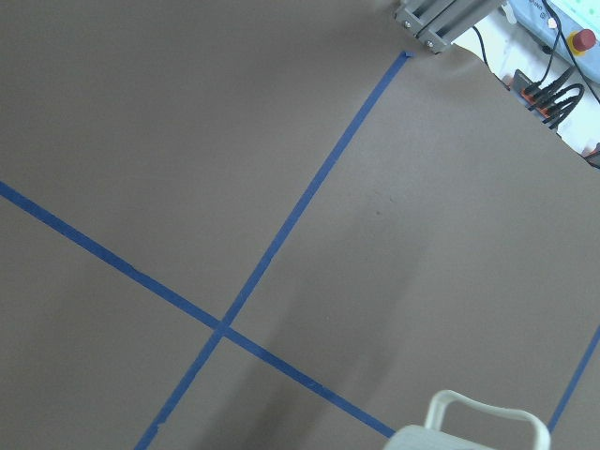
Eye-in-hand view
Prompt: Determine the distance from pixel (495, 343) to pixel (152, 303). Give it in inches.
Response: Around 14.8 in.

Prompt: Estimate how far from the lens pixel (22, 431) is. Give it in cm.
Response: Around 37.2 cm.

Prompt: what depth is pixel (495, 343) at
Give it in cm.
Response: I'd estimate 49.5 cm.

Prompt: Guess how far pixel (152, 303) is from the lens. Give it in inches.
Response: It's about 15.9 in away.

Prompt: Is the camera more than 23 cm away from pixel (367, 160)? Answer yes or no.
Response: yes

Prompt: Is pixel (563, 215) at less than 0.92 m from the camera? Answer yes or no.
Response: yes

